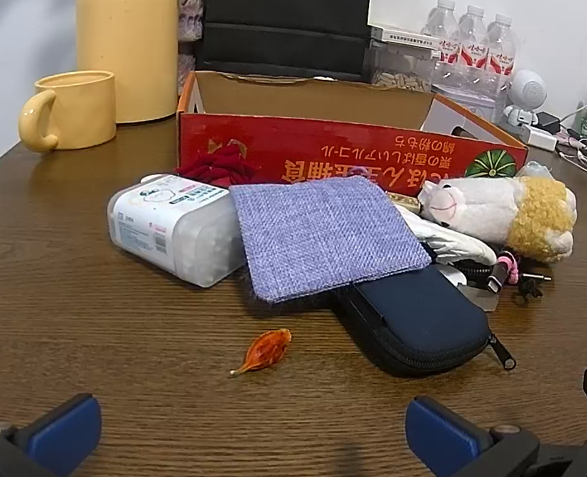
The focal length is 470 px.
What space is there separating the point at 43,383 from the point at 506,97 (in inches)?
36.05

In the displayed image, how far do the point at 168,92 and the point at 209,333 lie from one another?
17.65 inches

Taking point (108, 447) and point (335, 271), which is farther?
point (335, 271)

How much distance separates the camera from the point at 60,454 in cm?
10.0

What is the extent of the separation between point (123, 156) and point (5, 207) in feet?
0.486

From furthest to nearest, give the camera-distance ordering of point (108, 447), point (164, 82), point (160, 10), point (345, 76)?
point (345, 76) > point (164, 82) > point (160, 10) > point (108, 447)

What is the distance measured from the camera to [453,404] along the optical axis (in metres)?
0.216

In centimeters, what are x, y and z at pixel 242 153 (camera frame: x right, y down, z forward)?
(-4.1, -7.0, 37.8)

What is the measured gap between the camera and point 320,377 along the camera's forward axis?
22.3 centimetres

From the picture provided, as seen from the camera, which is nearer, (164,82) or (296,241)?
(296,241)

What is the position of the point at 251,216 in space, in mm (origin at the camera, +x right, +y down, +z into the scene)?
(-24, -13, 268)

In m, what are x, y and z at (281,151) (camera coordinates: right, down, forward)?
(-0.009, -0.071, 0.381)

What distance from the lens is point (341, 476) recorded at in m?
0.174

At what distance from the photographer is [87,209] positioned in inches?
13.97

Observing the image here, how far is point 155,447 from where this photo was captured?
0.174 meters

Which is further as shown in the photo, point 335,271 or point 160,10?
point 160,10

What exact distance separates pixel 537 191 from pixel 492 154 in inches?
4.72

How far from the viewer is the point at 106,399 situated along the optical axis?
7.59 inches

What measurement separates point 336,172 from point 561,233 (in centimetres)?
19.2

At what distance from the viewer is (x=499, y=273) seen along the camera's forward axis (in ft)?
0.967

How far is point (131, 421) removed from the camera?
0.185m

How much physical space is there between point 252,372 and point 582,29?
1017mm

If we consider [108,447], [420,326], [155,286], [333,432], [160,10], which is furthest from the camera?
[160,10]
